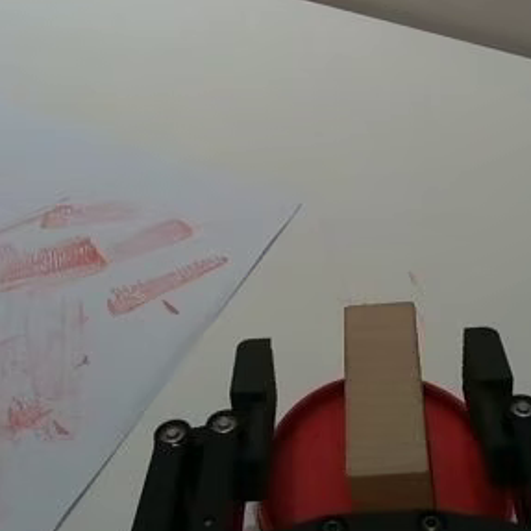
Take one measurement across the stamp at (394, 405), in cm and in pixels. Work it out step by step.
True span ≈ 1.6 cm
Edge pixels: (344, 410), (423, 403)
Apparent span = √((423 - 344)² + (410 - 403)²) = 79 px
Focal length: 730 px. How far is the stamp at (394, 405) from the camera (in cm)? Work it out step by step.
Distance from the camera = focal length · true span / apparent span = 730 · 1.6 / 79 = 14.8 cm
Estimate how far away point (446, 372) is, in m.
0.23
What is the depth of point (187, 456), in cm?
14.1
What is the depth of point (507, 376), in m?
0.16
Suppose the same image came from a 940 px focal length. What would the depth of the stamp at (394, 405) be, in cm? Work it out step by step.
Distance from the camera = focal length · true span / apparent span = 940 · 1.6 / 79 = 19.0 cm
